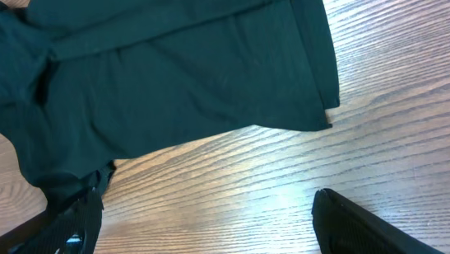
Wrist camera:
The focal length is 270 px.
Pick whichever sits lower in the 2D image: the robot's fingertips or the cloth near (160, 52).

the robot's fingertips

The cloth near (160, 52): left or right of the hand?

left

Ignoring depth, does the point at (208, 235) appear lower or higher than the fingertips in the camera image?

lower

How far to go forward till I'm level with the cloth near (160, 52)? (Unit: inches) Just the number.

10.6

